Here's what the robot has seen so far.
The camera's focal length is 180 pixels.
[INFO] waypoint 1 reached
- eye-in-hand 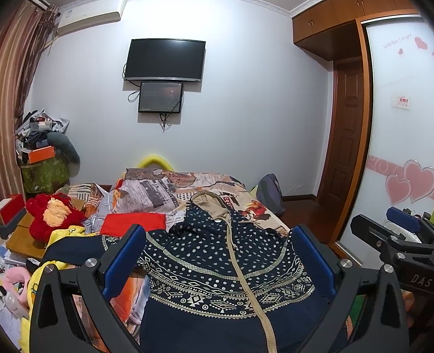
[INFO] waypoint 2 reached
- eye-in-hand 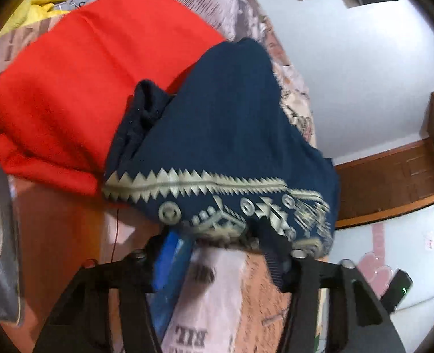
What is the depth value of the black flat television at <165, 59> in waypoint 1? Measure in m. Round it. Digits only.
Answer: 1.3
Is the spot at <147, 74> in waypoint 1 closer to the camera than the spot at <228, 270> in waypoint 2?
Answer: No
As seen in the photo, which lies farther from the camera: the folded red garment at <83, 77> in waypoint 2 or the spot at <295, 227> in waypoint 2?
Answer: spot at <295, 227> in waypoint 2
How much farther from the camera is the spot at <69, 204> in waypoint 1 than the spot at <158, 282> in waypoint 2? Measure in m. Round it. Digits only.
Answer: 0.5
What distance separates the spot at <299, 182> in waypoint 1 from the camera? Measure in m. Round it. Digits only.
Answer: 2.1
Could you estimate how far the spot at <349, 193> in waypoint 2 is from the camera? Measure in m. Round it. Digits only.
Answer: 1.6
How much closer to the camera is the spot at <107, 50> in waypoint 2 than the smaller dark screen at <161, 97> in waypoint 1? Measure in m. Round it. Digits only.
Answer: 1.3
